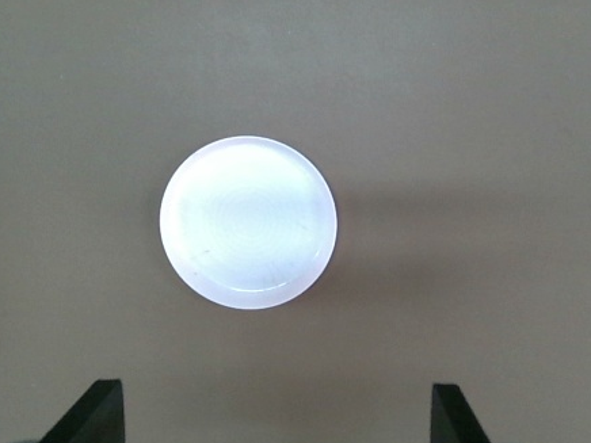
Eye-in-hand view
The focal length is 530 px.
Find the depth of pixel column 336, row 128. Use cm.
approx. 54.1 centimeters
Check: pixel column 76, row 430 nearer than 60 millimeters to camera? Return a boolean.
false
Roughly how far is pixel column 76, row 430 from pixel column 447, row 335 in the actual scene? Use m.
approx. 0.508 meters
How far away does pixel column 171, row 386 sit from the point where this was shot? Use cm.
approx. 60.4 centimeters
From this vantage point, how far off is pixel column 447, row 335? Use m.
approx. 0.577 meters
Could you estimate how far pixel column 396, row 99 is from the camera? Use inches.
approx. 21.0 inches
